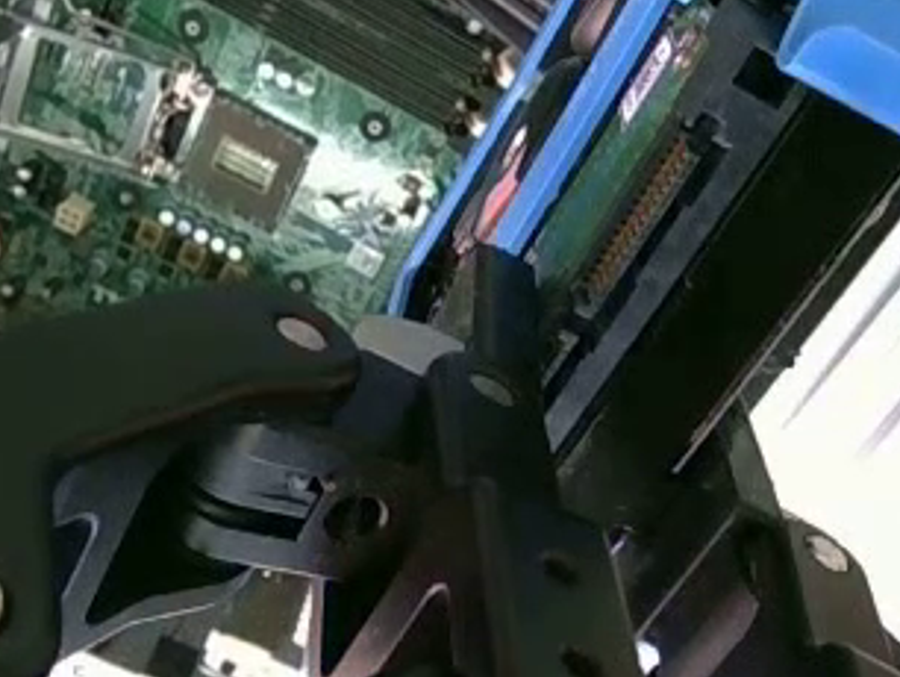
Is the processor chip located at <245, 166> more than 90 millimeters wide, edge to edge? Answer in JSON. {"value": false}
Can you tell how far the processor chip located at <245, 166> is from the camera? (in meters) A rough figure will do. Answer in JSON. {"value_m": 0.45}
